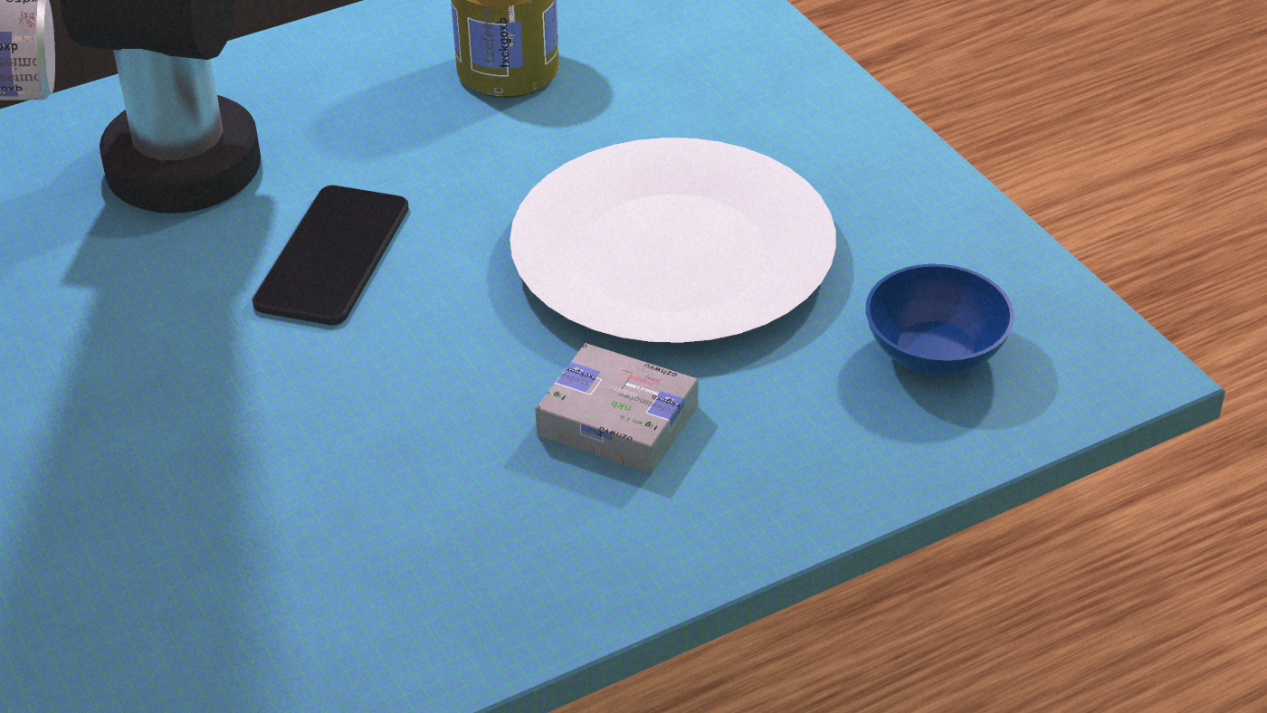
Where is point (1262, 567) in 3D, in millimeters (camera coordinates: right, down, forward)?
(683, 229, 2351)

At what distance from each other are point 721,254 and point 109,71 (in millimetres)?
725

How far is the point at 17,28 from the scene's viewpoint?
1311 mm

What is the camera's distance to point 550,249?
5.395 feet

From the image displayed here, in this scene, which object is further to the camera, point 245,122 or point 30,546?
point 245,122

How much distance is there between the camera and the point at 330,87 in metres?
1.827

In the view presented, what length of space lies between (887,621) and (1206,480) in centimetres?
43.1

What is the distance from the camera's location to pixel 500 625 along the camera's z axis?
4.529 feet

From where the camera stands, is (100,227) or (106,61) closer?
(100,227)

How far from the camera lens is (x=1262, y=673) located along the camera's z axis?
2.242 meters

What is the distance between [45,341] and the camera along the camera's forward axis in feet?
5.218

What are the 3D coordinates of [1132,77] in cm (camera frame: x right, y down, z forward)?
(70.1, -39.2, 304.1)

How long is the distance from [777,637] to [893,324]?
0.780 metres

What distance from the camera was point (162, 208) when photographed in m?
1.695

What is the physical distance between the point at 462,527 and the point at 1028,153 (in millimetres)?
1650

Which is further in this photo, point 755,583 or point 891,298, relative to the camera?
point 891,298

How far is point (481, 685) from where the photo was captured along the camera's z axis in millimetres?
1344
